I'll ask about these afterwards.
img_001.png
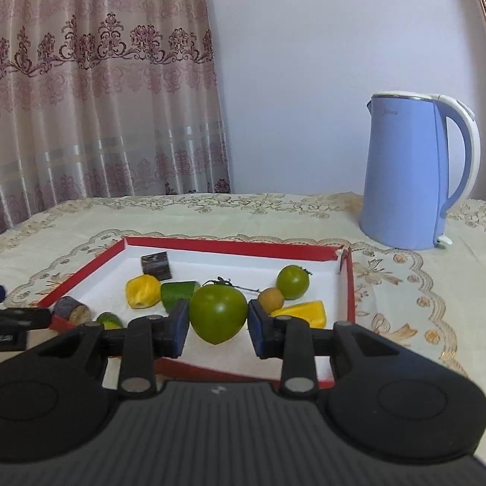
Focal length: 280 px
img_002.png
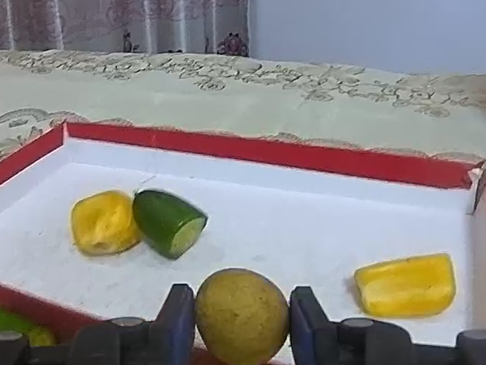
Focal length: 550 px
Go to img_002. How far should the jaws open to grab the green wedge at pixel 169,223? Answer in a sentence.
Edge to edge, the green wedge at pixel 169,223 spans 43 mm.
